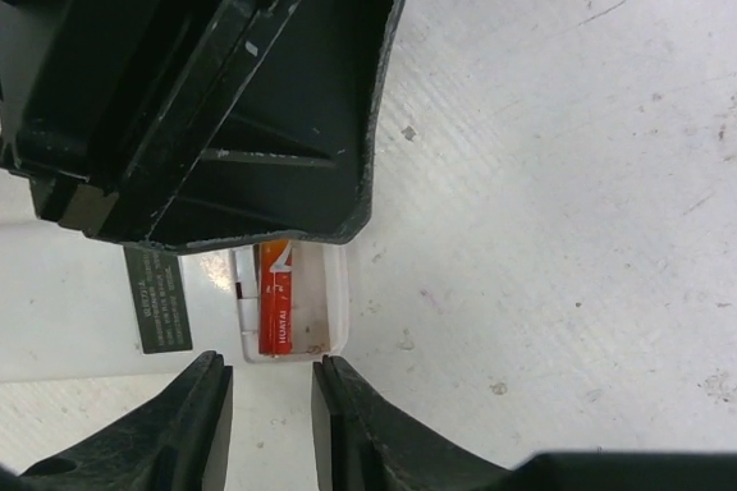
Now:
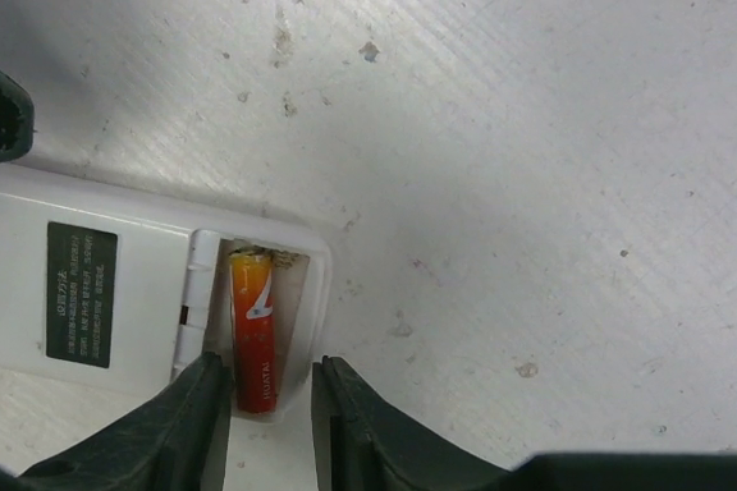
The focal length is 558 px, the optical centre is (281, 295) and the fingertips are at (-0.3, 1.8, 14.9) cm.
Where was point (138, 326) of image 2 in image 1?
[207, 310]
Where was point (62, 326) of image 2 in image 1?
[150, 325]
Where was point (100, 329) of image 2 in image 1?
[179, 318]
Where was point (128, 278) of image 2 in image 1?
[191, 273]
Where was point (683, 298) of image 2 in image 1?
[619, 344]
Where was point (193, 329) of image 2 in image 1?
[248, 303]
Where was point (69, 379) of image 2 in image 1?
[163, 369]
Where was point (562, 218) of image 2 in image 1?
[535, 271]
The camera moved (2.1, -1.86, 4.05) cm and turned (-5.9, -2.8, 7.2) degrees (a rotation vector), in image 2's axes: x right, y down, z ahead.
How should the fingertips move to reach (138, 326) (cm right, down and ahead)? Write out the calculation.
Same point in image 1: (207, 310)
Lens distortion: small
With the camera's turn undone = (207, 310) rotated by (5.9, 2.8, -7.2) degrees = (233, 260)
Shift in x = 233 - 138 = 95 px
Pixels from centre = 233 - 281 = -48 px
Depth = (focal length * move right - pixels from centre * move ahead) / shift = (558 * 2.1 - (-48) * 4.05) / 95 = (1171.8 - (-194.4)) / 95 = 1366.2 / 95 = 14.4 cm
Right of the camera = (x - centre x) * depth / focal length = (138 - 281) * 14.4 / 558 = -3.7 cm
Down from the camera = (y - centre y) * depth / focal length = (326 - 295) * 14.4 / 558 = 0.8 cm
Offset = (right, down, depth) - fingertips = (-3.7, 0.8, 14.4) - (-0.3, 1.8, 14.9) = (-3.4, -1.0, -0.5) cm
Between the fingers? maybe
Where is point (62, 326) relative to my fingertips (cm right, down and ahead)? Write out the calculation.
Same point in image 1: (150, 325)
Lens distortion: small
With the camera's turn undone = (150, 325) rotated by (5.9, 2.8, -7.2) degrees = (180, 282)
Shift in x = 180 - 62 = 118 px
Pixels from centre = 180 - 281 = -101 px
Depth = (focal length * move right - pixels from centre * move ahead) / shift = (558 * 2.1 - (-101) * 4.05) / 118 = (1171.8 - (-409.05)) / 118 = 1580.85 / 118 = 13.4 cm
Right of the camera = (x - centre x) * depth / focal length = (62 - 281) * 13.4 / 558 = -5.3 cm
Down from the camera = (y - centre y) * depth / focal length = (326 - 295) * 13.4 / 558 = 0.7 cm
Offset = (right, down, depth) - fingertips = (-5.3, 0.7, 13.4) - (-0.3, 1.8, 14.9) = (-5.0, -1.1, -1.5) cm
Between the fingers? no
